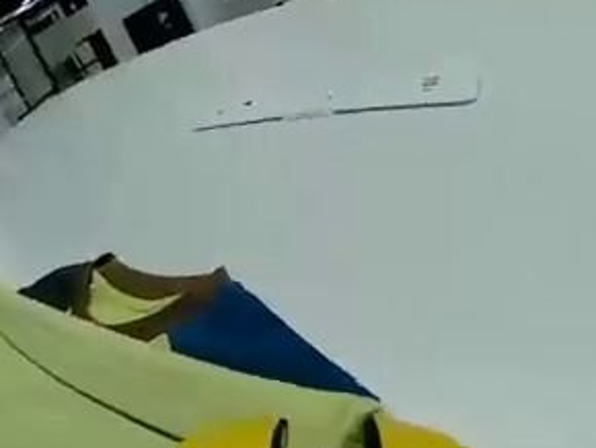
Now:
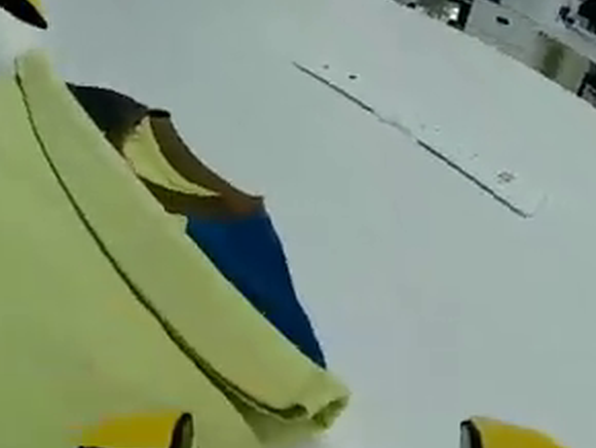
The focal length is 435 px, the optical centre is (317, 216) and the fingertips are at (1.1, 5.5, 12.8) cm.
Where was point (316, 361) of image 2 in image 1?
[340, 389]
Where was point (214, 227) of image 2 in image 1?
[193, 325]
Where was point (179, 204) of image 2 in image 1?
[155, 326]
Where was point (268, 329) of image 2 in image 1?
[281, 389]
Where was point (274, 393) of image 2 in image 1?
out of view
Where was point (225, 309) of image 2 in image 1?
[235, 396]
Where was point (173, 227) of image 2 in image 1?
[157, 351]
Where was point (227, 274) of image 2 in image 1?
[223, 362]
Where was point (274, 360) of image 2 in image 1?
[298, 416]
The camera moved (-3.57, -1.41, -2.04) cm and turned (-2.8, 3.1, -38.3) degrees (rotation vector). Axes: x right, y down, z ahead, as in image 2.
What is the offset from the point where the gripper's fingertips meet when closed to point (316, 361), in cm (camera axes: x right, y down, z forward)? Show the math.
In image 1: (340, 389)
Lens distortion: small
Without the rotation = (340, 389) rotated by (2.8, -3.1, 38.3) degrees = (214, 337)
Parallax in x = 214 − 316 = -102 px
Pixels from centre = 214 − 317 = -103 px
Depth = (focal length × move right − pixels from centre × move ahead) ÷ parallax = (435 × (-3.57) − (-103) × (-2.04)) ÷ (-102) = (-1552.95 − 210.12) ÷ (-102) = -1763.07 ÷ (-102) = 17.3 cm
Right of the camera ≈ -0.1 cm
Down from the camera ≈ 6.0 cm
From the fingertips = (right, down, depth) − fingertips = (-0.1, 6.0, 17.3) − (1.1, 5.5, 12.8) = (-1.2, 0.5, 4.5) cm
Between the fingers? no
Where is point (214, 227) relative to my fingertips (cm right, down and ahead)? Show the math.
In image 1: (193, 325)
Lens distortion: too large to triangulate
Estimated depth ≈ 22.5 cm
Right of the camera ≈ -5.5 cm
Down from the camera ≈ 0.6 cm
From the fingertips = (right, down, depth) − fingertips = (-5.5, 0.6, 22.5) − (1.1, 5.5, 12.8) = (-6.6, -4.9, 9.7) cm
Between the fingers? no
